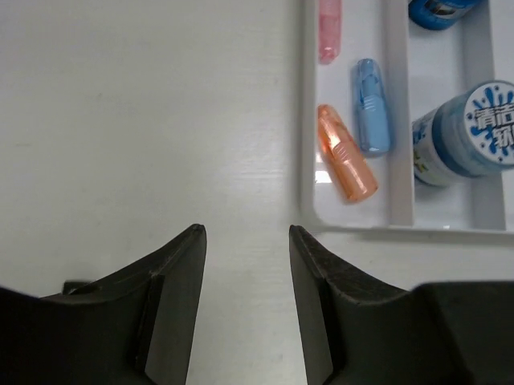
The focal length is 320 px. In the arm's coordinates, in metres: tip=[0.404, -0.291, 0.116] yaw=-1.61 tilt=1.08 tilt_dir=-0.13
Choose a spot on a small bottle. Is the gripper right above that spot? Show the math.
Small bottle: pixel (347, 162)
Spot straight below the gripper: (231, 241)
Offset right in the image ~ 0.092 m
Offset up in the image ~ 0.062 m
Image right, in the arm's axes = (cos(yaw), sin(yaw)) = (cos(-1.61), sin(-1.61)) = (-0.039, -0.999)
Image up, in the arm's axes = (-sin(yaw), cos(yaw)) = (0.999, -0.039)
Move = offset right * image right + offset up * image up = 0.092 * (-0.039, -0.999) + 0.062 * (0.999, -0.039) = (0.058, -0.094) m
Goal = tip + move = (0.404, -0.291) + (0.058, -0.094) = (0.462, -0.385) m
Distance to move = sqrt(0.058**2 + (-0.094)**2) = 0.110 m
Lined up (within 0.02 m)? 0.110 >= 0.02, so no
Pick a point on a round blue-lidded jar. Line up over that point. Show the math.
Round blue-lidded jar: pixel (436, 15)
Spot straight below the gripper: (231, 241)
Offset right in the image ~ 0.178 m
Offset up in the image ~ 0.196 m
Image right, in the arm's axes = (cos(yaw), sin(yaw)) = (cos(-1.61), sin(-1.61)) = (-0.039, -0.999)
Image up, in the arm's axes = (-sin(yaw), cos(yaw)) = (0.999, -0.039)
Move = offset right * image right + offset up * image up = 0.178 * (-0.039, -0.999) + 0.196 * (0.999, -0.039) = (0.189, -0.185) m
Goal = tip + move = (0.404, -0.291) + (0.189, -0.185) = (0.593, -0.476) m
Distance to move = sqrt(0.189**2 + (-0.185)**2) = 0.264 m
Lined up already (within 0.02 m)? 0.264 >= 0.02, so no
